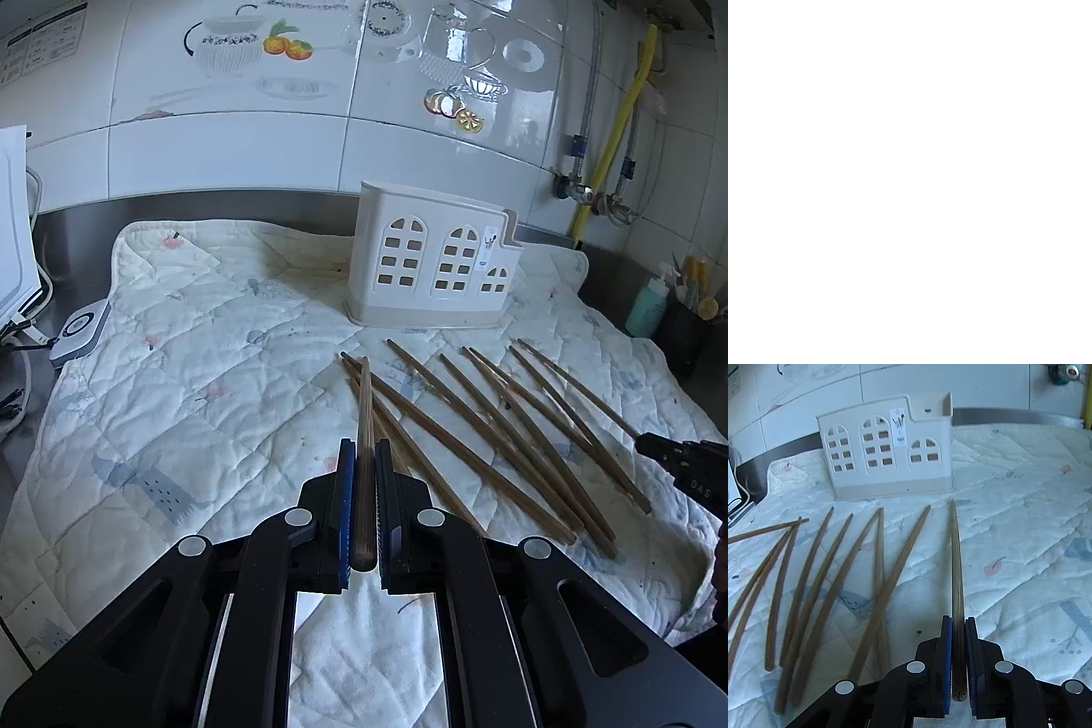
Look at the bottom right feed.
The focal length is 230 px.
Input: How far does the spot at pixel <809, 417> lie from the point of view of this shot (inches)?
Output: Depth: 17.7 in.
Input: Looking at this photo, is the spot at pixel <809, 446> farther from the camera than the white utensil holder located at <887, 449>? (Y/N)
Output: Y
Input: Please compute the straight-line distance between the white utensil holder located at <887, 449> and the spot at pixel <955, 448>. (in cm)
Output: It comes to 16.3 cm.
